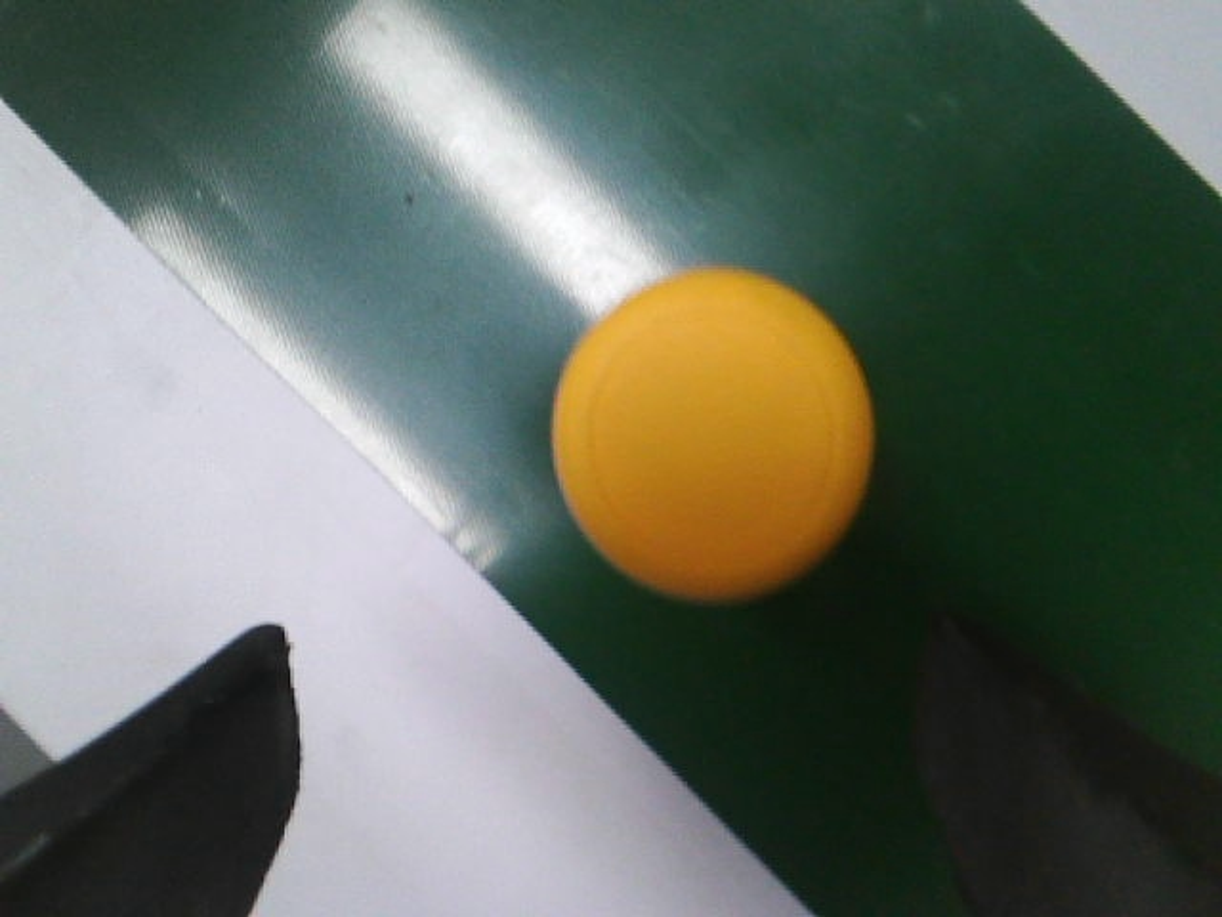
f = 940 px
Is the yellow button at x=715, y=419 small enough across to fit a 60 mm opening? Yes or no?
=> yes
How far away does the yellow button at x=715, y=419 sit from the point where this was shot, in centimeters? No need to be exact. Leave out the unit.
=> 9
